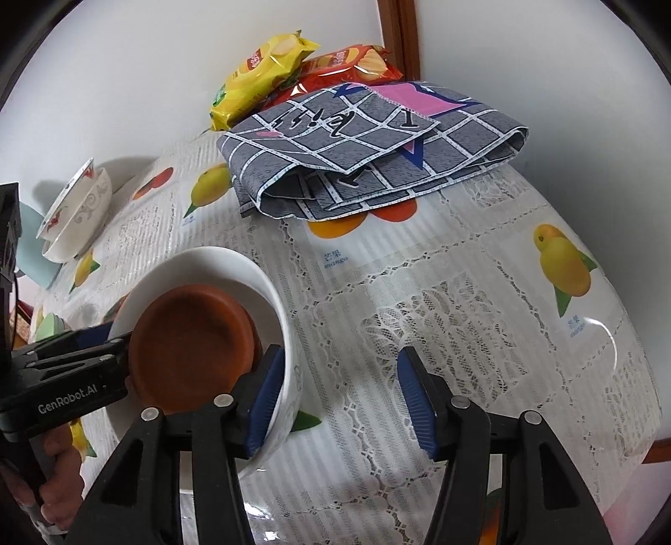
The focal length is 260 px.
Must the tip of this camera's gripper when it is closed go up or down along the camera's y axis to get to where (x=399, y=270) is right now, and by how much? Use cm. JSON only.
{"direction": "up", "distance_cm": 4.6}

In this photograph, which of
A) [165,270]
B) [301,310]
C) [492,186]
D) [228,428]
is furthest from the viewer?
[492,186]

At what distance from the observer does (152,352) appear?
0.347 ft

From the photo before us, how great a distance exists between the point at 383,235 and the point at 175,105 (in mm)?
457

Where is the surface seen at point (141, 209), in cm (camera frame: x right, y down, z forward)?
(-27.6, -10.5, 26.7)

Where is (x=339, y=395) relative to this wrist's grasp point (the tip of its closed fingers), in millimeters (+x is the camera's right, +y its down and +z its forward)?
(-2, 23, 3)

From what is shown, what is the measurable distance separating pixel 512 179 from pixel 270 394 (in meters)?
0.25

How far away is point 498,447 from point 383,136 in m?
0.22

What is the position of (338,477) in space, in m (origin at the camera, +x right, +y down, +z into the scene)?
(-0.001, 0.102, 0.110)

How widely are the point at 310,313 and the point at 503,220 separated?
0.517 feet

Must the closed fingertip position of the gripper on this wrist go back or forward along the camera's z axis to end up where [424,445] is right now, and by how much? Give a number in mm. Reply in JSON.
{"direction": "back", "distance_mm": 61}

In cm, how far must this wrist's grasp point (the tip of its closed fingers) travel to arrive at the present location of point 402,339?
3.6

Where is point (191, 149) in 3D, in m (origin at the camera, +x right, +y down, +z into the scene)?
(-0.244, -0.222, 0.326)

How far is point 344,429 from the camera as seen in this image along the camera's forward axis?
0.402 ft

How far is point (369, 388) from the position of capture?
0.13m

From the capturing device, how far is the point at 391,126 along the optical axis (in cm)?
20.0

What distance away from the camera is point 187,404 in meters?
0.10

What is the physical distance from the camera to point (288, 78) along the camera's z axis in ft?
0.84

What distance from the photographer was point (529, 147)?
254 mm

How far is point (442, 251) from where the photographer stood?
161 mm

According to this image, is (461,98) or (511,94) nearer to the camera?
(461,98)

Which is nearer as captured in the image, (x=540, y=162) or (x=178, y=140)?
(x=540, y=162)

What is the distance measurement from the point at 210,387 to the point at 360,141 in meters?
0.20

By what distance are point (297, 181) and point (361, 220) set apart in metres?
0.06

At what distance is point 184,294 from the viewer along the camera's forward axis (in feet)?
0.39

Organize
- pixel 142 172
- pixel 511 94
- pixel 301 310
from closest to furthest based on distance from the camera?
pixel 301 310, pixel 511 94, pixel 142 172

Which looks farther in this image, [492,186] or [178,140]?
[178,140]
